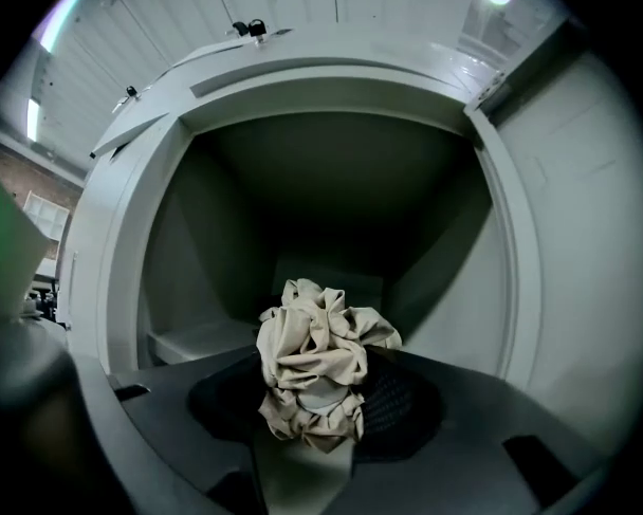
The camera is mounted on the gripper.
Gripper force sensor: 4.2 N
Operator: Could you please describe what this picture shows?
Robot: A crumpled beige cloth is held in front of a large, open, pale-framed compartment with a dark interior, seen through a wide-angle lens.
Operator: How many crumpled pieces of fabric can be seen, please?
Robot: There is one crumpled piece of fabric.
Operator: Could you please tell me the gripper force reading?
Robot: 4.2 N
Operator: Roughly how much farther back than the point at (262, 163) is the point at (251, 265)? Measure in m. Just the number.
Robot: 0.144
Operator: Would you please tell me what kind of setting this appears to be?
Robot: It appears to be an indoor space with a pale ceiling and bright lights.
